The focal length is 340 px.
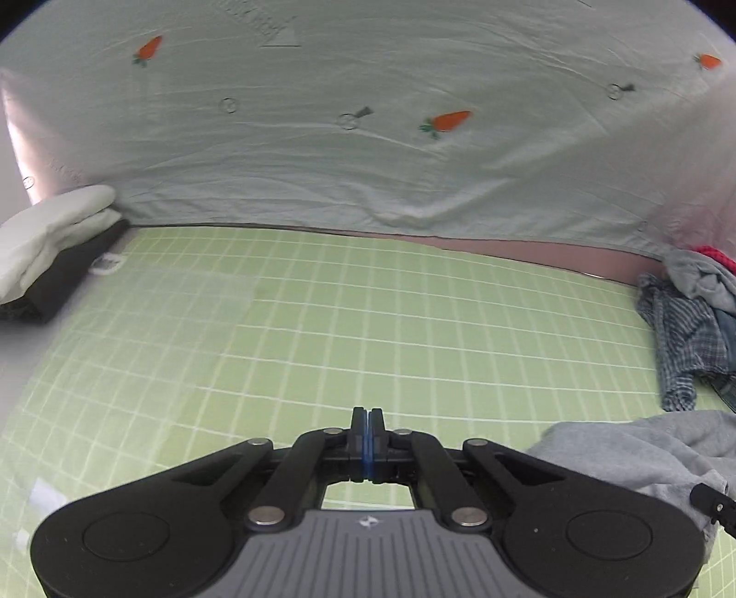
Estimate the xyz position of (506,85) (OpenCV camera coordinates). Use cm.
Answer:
(19.2, -35.0, 35.4)

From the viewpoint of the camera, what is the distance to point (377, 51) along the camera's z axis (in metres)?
0.347

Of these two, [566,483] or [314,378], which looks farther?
[314,378]

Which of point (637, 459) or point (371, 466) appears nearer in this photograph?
point (371, 466)

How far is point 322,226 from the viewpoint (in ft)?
1.800

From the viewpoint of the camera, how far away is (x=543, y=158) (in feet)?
1.422

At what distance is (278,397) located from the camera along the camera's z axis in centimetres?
33.9

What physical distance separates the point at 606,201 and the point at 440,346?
0.435m

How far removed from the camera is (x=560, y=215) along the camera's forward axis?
1.683 feet

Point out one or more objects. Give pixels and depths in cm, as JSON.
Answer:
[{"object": "bare mat", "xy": [322, 331], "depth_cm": 40.5}, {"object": "carrot-print sheet", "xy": [368, 138], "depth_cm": 45.2}]

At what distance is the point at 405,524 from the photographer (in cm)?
6.1

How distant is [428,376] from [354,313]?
125mm

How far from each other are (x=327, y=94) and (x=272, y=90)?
0.279ft

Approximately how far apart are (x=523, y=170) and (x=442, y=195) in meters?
0.141

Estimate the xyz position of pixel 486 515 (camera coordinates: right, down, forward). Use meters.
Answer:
(0.025, 0.036, 0.061)

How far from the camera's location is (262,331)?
397 mm

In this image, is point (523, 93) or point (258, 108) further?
point (258, 108)

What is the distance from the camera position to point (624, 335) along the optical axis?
1.507 feet
